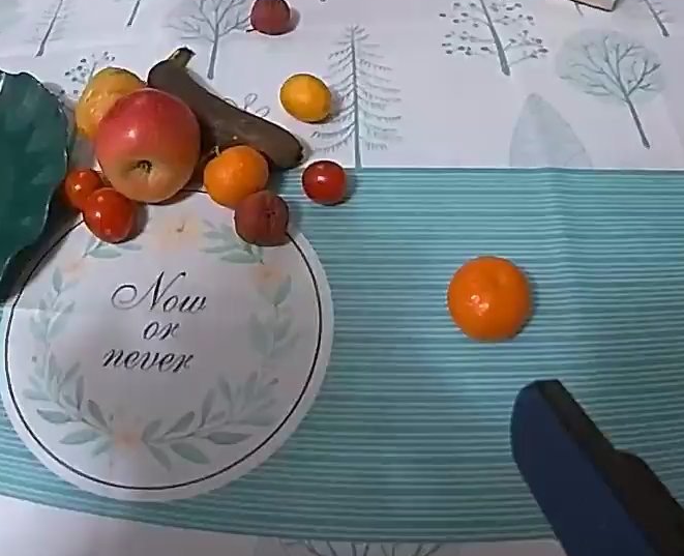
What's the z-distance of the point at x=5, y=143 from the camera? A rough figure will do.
It's roughly 42 centimeters from the lens.
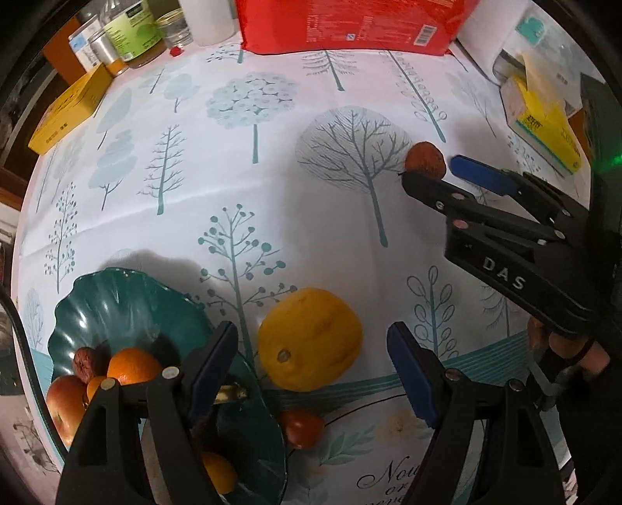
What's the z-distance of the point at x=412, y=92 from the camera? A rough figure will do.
It's roughly 19 centimeters from the lens.
